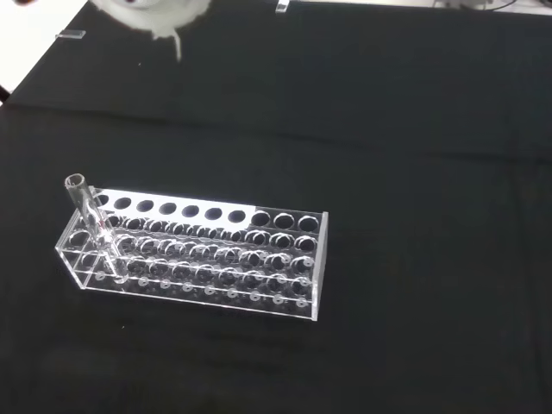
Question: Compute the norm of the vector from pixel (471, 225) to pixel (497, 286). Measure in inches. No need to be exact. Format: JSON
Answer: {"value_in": 3}

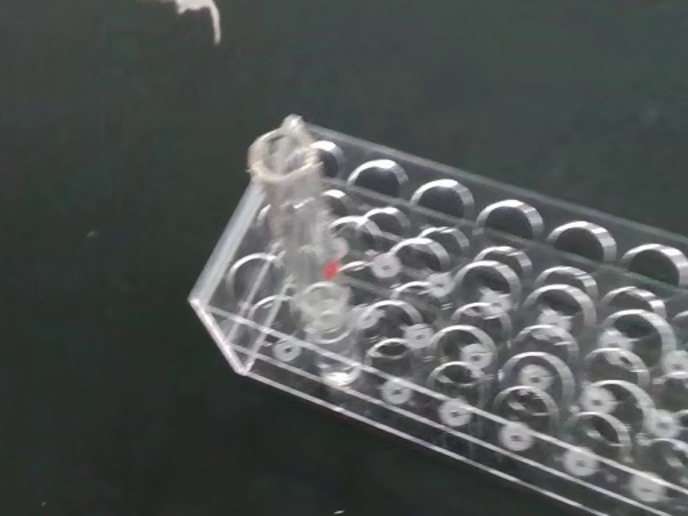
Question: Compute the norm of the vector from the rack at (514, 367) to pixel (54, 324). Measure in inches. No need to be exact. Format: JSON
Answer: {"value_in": 8}

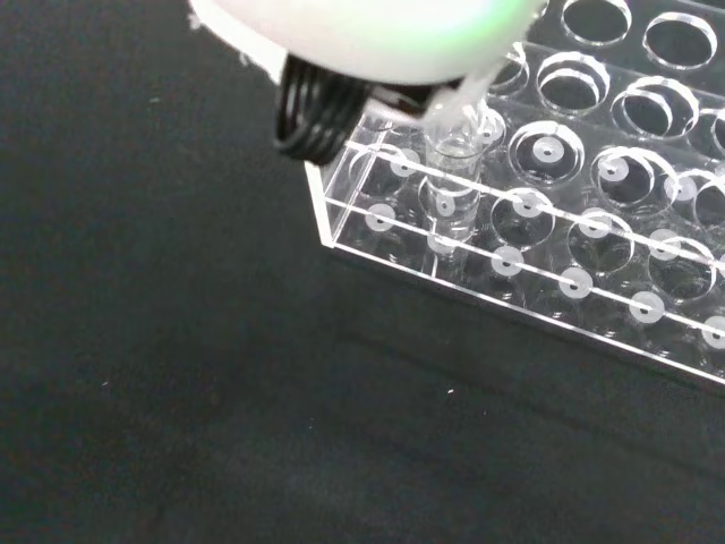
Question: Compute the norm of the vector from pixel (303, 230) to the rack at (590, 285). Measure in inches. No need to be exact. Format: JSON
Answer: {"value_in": 4}

